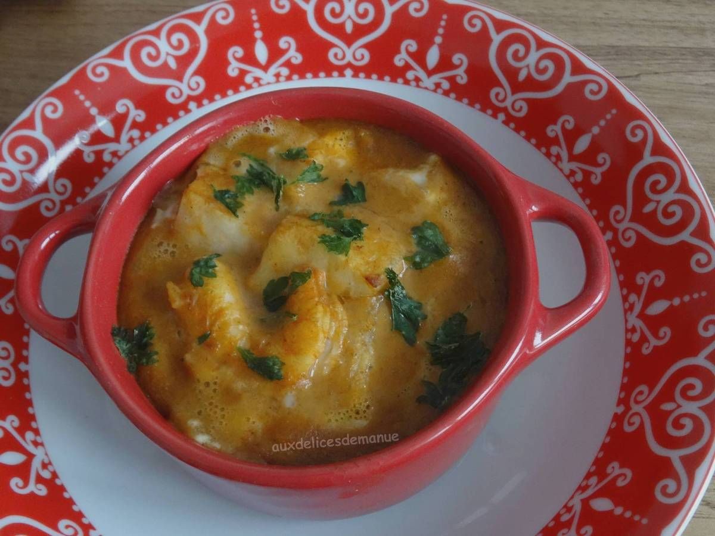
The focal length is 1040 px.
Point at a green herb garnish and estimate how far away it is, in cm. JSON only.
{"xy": [453, 360], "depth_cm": 26.5}
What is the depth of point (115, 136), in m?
0.328
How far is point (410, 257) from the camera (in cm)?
27.4
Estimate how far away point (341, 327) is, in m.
0.265
